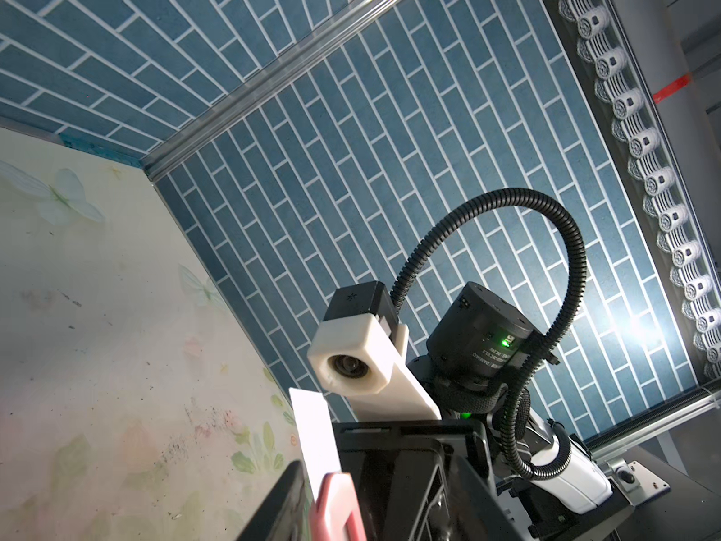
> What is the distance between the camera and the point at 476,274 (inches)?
about 25.9 inches
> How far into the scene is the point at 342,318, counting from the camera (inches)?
about 5.3 inches
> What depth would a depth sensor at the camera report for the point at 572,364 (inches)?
about 25.9 inches
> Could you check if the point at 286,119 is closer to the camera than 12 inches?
no
